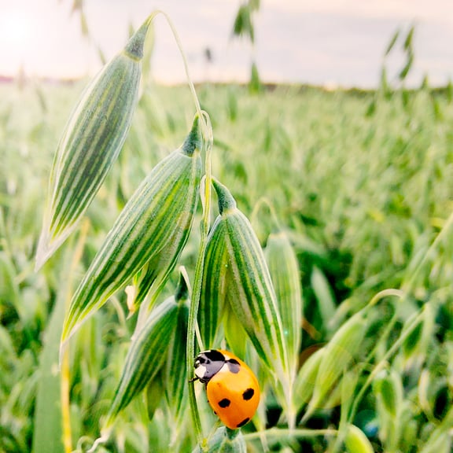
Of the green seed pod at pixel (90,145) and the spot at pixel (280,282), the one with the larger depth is the spot at pixel (280,282).
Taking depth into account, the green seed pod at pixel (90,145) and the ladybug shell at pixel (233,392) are 2.5 cm apart.
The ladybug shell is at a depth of 7.1 cm.
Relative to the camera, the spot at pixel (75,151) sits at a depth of 6.6 cm.
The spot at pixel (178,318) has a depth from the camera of 7.8 cm.
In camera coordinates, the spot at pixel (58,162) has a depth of 6.7 cm.
